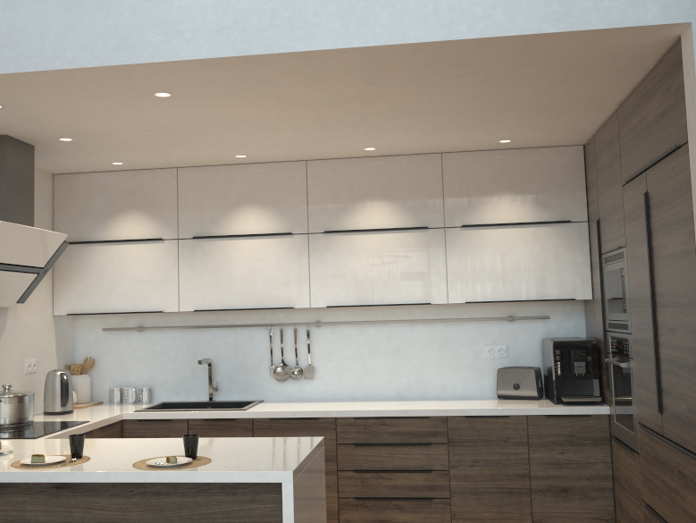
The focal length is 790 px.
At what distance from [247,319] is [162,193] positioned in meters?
1.02

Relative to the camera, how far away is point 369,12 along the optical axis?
2948 millimetres

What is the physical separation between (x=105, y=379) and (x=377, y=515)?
213 cm

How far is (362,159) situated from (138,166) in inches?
57.1

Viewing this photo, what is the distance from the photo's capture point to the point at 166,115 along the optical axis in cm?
384

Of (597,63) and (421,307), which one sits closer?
(597,63)

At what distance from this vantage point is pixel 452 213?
4.94 metres

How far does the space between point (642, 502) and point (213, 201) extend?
3030 millimetres

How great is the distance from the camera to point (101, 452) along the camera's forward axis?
11.1 feet

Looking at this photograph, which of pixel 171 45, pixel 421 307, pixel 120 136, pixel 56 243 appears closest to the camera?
pixel 171 45

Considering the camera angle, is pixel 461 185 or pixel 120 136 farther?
pixel 461 185

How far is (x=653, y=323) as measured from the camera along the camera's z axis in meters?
3.47

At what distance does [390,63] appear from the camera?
3.16m

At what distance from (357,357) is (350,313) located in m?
0.29

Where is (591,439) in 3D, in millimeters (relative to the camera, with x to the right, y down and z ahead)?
(1362, 996, 4511)

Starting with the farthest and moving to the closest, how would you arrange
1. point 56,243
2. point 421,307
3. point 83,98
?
1. point 421,307
2. point 56,243
3. point 83,98

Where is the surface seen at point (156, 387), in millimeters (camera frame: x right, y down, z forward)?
(-1309, 862, 5411)

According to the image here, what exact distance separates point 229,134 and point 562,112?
176cm

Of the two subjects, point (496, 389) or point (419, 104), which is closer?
point (419, 104)

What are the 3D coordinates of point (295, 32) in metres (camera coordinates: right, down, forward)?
(-0.20, -0.87, 2.97)

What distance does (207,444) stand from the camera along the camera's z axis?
3.52m

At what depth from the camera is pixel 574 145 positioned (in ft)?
16.0

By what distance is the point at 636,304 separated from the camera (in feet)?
12.4
